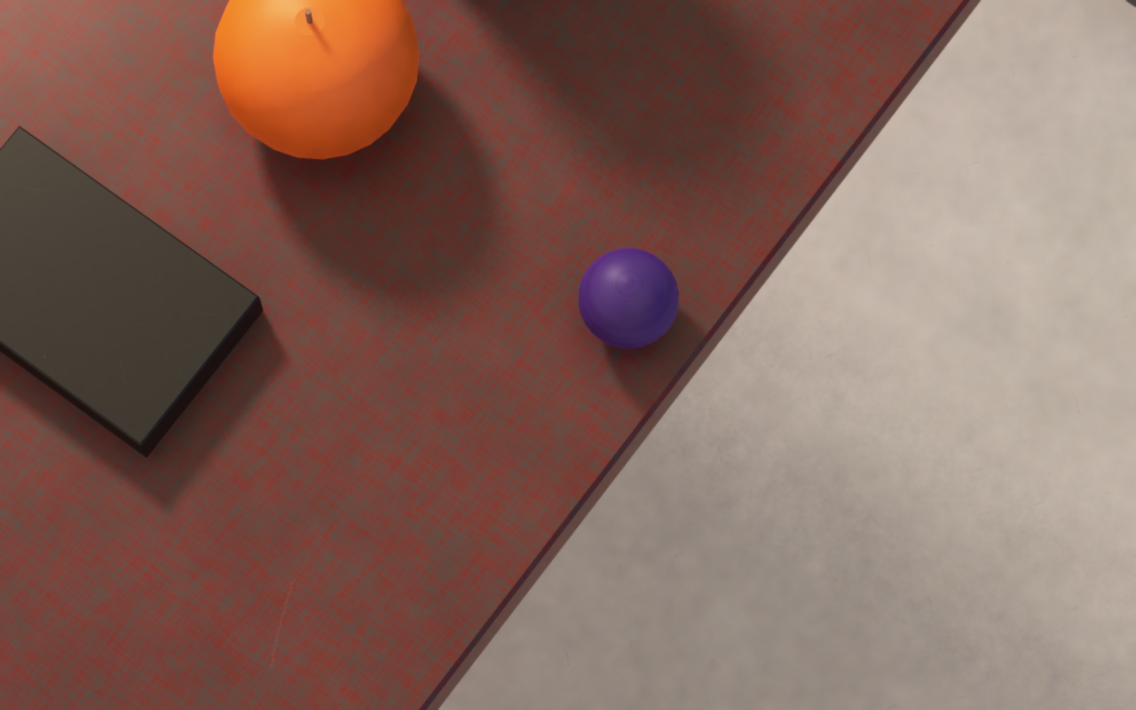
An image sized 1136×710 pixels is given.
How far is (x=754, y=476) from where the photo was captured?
215.3 cm

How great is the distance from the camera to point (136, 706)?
4.377 feet

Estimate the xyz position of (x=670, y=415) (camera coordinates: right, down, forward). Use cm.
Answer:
(6.4, 3.8, 216.4)

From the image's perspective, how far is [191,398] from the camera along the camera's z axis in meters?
1.36

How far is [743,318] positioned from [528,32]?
787mm

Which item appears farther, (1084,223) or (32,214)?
(1084,223)

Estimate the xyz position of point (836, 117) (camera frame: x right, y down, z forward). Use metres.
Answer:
(0.109, -0.097, 1.402)

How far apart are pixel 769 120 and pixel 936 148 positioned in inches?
32.58

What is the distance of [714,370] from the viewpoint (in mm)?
2172

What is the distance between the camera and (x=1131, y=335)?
217.9cm

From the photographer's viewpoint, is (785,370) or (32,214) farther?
(785,370)

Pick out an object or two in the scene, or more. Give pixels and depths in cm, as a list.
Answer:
- ball (628,298): 134.0 cm

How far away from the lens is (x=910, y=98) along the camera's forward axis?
2.22 metres

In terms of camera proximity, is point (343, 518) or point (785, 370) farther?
point (785, 370)

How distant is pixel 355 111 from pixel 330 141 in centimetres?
1.8

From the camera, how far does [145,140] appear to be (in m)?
1.40

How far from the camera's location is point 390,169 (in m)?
1.40

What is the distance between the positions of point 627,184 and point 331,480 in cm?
17.0
